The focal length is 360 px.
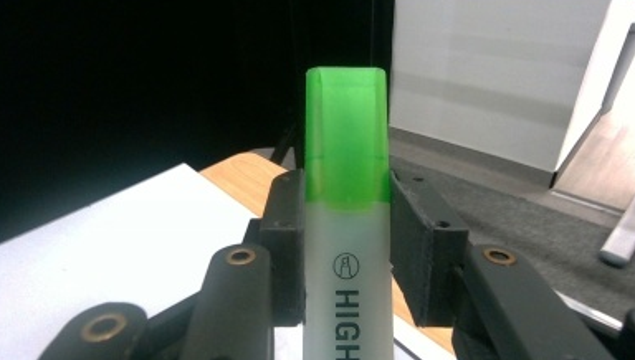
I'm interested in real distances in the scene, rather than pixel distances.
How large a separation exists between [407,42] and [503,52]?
0.42 m

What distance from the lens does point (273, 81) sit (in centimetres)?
130.4

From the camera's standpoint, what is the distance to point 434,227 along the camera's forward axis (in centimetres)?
7.6

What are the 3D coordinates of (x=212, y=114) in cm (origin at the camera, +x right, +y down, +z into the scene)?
(-33.1, -20.6, 112.9)

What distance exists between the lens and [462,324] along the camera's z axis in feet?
0.25

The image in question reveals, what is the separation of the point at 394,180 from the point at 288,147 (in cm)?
136.3

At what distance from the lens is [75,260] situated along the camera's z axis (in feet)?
1.12

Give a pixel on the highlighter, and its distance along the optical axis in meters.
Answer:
(346, 230), 0.096 meters

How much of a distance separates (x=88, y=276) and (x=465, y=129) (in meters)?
1.56

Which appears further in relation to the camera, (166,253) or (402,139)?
(402,139)

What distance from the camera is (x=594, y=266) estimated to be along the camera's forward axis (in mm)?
1106

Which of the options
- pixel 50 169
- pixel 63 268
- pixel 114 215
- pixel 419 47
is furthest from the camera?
pixel 419 47

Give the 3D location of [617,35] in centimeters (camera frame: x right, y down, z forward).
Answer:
(116.9, -56.4, 140.0)

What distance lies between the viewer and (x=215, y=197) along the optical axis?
0.41 metres

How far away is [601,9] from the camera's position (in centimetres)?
109.6

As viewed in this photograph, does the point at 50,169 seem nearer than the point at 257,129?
Yes

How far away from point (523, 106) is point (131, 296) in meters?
1.48

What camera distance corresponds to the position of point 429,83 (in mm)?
1616
